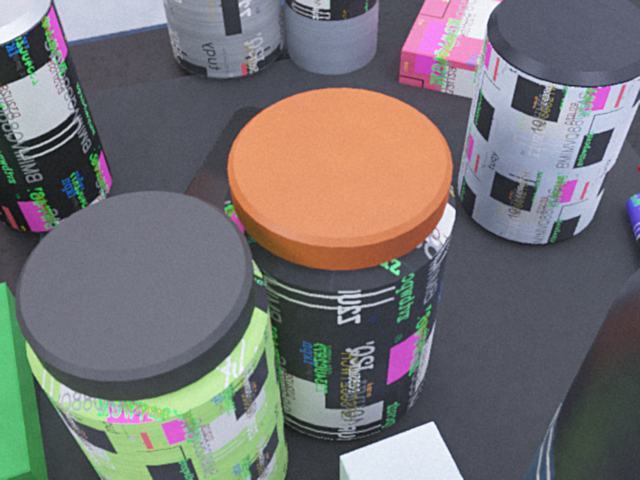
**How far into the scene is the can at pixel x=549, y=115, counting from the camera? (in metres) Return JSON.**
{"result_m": 0.313}

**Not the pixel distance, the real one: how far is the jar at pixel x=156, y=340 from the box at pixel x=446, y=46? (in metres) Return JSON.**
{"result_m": 0.320}

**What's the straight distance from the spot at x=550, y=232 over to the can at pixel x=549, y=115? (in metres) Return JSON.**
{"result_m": 0.077}

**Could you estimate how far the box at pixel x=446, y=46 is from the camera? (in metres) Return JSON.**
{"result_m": 0.449}

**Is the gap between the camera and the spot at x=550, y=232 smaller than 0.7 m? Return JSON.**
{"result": true}

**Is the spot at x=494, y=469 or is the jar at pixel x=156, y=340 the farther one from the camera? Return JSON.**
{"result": "spot at x=494, y=469"}

